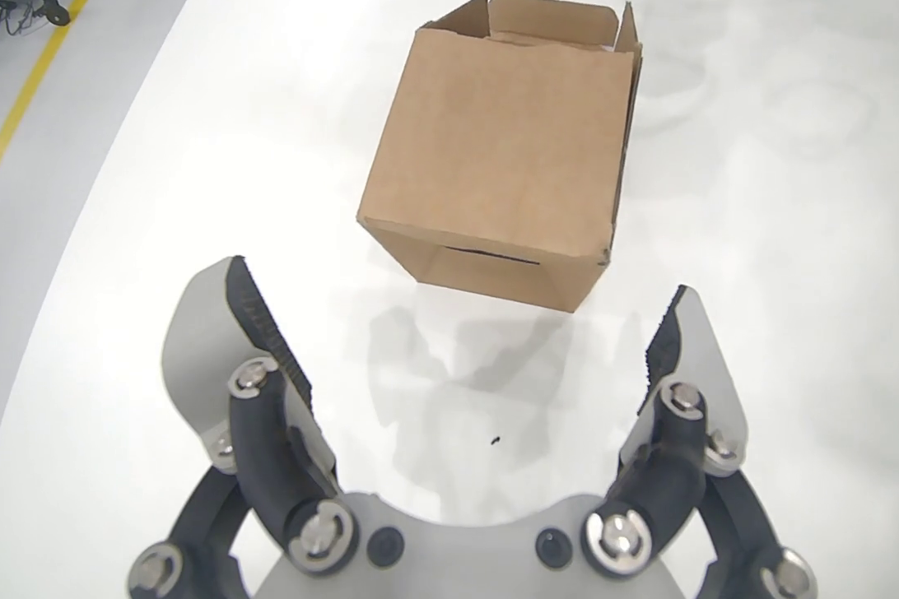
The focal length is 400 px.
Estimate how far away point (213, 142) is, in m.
0.244
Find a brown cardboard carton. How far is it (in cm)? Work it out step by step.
Pixel: (496, 174)
Edges: (387, 121), (622, 161)
Size in pixels = √((622 - 387)² + (161 - 121)²) = 238 px
Real size ≈ 8.0 cm
Depth = focal length × real size / size in pixels = 400 × 8.0 / 238 = 13.4 cm
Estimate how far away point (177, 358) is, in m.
0.074
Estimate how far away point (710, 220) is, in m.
0.199
